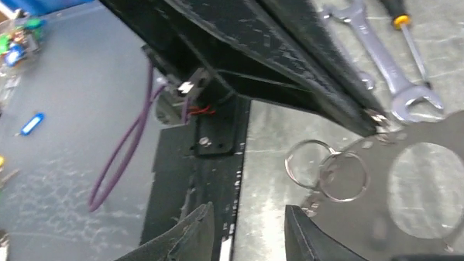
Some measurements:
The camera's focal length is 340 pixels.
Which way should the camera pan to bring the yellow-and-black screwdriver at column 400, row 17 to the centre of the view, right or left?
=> Right
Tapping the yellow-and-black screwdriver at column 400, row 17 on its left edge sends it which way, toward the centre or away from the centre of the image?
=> Away from the centre
